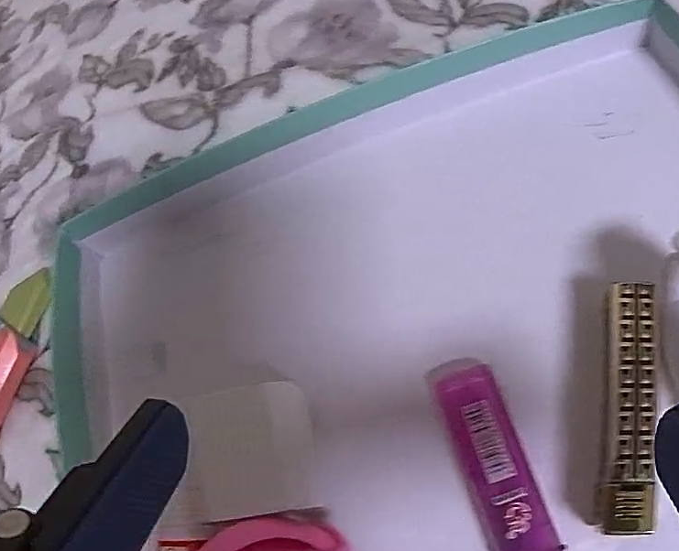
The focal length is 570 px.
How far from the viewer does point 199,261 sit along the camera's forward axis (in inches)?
9.31

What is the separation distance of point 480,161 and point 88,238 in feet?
0.58

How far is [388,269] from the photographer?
0.689 feet

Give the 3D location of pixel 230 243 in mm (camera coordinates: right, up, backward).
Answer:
(-46, 13, -235)

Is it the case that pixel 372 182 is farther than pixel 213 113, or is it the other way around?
pixel 213 113

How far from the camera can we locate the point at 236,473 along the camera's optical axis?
0.549 feet

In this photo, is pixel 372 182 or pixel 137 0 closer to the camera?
pixel 372 182

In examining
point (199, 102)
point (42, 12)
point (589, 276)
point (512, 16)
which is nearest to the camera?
point (589, 276)

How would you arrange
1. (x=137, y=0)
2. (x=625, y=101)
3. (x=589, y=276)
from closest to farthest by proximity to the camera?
(x=589, y=276) < (x=625, y=101) < (x=137, y=0)

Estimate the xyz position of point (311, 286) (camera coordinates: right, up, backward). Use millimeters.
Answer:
(-11, -4, -217)

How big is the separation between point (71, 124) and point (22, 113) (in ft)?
0.20

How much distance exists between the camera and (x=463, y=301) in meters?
0.20

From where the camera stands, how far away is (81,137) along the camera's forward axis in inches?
11.72

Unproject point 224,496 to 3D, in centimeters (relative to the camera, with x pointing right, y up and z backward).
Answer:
(-3.7, -6.9, -16.6)

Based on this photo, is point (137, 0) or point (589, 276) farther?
point (137, 0)

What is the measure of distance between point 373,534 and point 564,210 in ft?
0.44

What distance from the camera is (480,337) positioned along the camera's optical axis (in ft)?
0.62

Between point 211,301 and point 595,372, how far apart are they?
14.9cm

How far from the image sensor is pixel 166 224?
0.25m

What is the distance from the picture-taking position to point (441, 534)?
167 millimetres

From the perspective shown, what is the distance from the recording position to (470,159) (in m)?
0.22

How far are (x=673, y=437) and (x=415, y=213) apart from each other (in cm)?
14.2

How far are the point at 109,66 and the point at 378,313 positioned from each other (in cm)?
25.1
